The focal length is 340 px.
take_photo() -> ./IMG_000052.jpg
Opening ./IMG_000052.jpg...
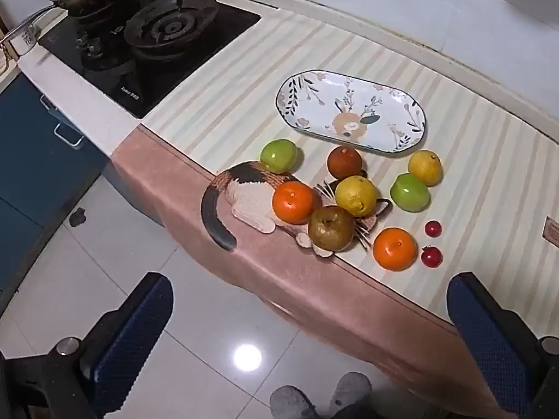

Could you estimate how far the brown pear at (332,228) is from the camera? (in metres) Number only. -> 0.453
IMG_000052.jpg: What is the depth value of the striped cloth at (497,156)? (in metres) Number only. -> 0.582
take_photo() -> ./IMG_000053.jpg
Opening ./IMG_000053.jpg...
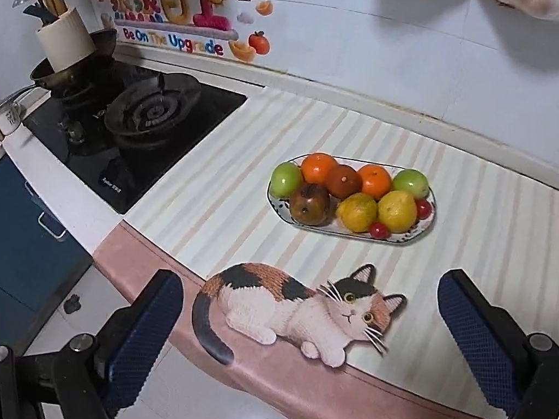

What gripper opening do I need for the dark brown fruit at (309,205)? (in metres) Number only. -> 0.069
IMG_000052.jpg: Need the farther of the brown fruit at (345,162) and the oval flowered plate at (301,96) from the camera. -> oval flowered plate
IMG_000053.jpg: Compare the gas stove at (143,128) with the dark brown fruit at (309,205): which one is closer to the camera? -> dark brown fruit
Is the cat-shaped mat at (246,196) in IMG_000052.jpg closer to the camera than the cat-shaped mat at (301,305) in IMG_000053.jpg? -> No.
